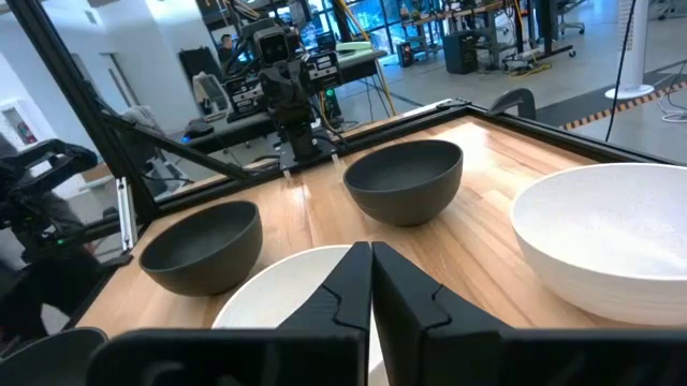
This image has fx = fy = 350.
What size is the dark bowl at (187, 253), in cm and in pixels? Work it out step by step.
True span ≈ 13.0 cm
Edge pixels: (155, 279), (261, 226)
Span in the image = √((261 − 155)² + (279 − 226)²) = 119 px
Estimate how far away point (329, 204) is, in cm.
59.4
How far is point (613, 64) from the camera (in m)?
3.547
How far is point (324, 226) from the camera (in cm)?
52.9
